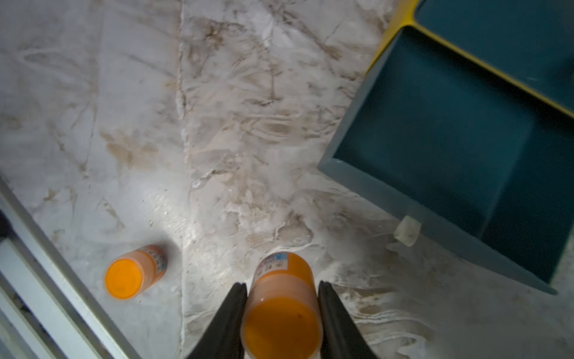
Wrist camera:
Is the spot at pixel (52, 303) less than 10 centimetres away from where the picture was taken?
no

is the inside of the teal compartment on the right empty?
yes, looks empty

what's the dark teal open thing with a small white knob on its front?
an open drawer

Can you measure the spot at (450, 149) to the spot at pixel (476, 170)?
3.5 centimetres

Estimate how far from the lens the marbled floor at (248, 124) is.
20.9 centimetres

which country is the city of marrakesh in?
marrakesh is in morocco.

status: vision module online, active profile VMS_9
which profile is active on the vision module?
the active profile is VMS_9.

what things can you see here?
two orange bottles, a teal drawer, a yellow-edged cabinet, black gripper fingers, pale metal bars, a marbled floor

